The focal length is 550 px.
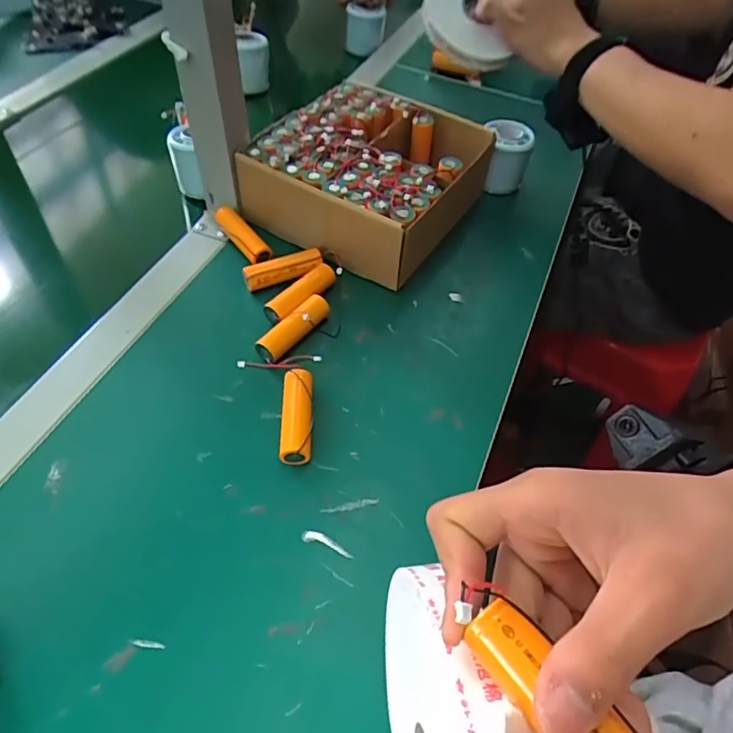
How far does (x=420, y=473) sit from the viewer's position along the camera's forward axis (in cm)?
39.8

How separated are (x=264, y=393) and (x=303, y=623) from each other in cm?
17.1

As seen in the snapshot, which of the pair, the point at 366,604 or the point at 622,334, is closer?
the point at 366,604

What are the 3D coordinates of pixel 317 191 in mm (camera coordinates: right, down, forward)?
(-42, -149, 468)

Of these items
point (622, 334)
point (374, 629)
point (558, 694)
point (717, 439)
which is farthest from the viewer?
point (717, 439)

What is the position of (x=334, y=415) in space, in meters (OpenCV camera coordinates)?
(-0.025, 0.037, 0.418)

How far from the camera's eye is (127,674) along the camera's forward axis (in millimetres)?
312

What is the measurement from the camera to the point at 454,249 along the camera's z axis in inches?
21.88

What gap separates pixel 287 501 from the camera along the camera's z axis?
37.7 cm

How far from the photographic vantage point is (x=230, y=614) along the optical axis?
1.093 feet

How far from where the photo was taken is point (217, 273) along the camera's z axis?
1.653 feet

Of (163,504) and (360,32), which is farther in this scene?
(360,32)

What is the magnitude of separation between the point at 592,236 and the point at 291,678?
60.8 cm

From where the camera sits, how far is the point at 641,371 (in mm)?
768

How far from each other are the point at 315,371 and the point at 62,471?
19.0 centimetres

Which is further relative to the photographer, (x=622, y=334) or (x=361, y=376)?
(x=622, y=334)

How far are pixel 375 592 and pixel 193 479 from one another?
0.482 ft

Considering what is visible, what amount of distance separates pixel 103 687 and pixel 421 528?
0.679ft

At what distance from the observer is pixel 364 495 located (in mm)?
384

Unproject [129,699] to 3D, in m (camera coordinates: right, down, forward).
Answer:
(-0.132, 0.185, 0.305)

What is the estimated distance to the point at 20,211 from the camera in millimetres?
725

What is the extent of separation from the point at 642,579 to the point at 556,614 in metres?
0.049

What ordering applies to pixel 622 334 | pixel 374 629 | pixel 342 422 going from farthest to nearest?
pixel 622 334 > pixel 342 422 > pixel 374 629
